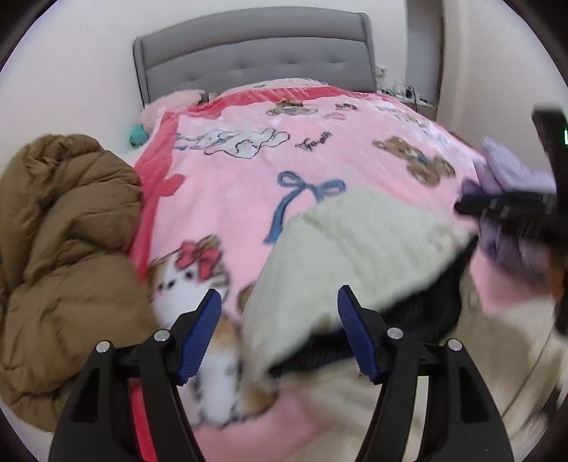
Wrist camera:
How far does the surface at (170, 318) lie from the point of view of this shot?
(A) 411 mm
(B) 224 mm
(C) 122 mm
(B) 224 mm

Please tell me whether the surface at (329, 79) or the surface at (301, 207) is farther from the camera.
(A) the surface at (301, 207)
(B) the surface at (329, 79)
(B) the surface at (329, 79)

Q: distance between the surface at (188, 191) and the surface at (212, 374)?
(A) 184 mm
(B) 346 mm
(B) 346 mm

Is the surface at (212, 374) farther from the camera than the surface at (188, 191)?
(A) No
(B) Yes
(A) No

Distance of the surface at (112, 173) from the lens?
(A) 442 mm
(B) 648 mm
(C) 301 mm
(C) 301 mm

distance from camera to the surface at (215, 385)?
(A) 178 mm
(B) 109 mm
(A) 178 mm

